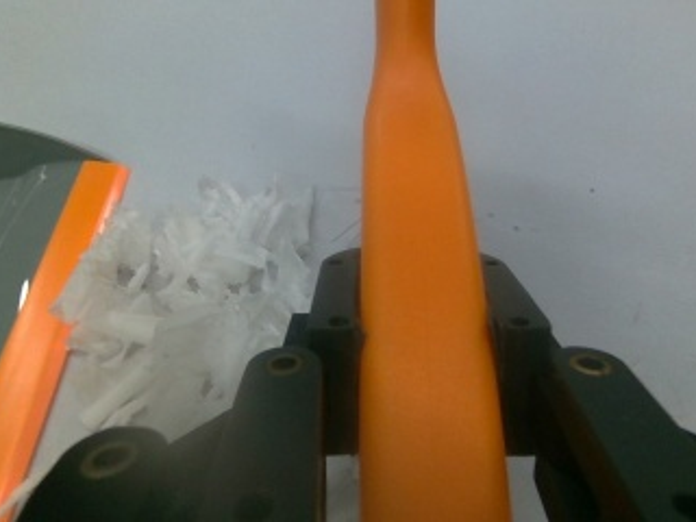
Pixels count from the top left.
How far back from the lens is the handle @ 420,327? Use m. Round it. Format: JSON
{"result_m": 0.08}

At what distance from the camera does the lip @ 40,336 appear? Use m. Round it. Format: JSON
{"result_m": 0.16}

How much distance separates the camera from the point at 460,90? Use m. Round it. Format: JSON
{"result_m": 0.21}

Give me the depth of the point at 61,31. Use m. Round it. Format: JSON
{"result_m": 0.26}

What's the camera's distance to the point at 355,303? Use m. Round it. Format: JSON
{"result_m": 0.09}

Relative to the camera, is the point at 125,29 nearer than the point at 373,488? Format: JSON
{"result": false}

Which one is closer up, the point at 634,394 or the point at 512,216? Format: JSON
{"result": "point at 634,394"}

What is the true 3D distance from the handle @ 420,327 to the lip @ 40,336? Use m. Round it. Format: JSON
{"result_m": 0.14}

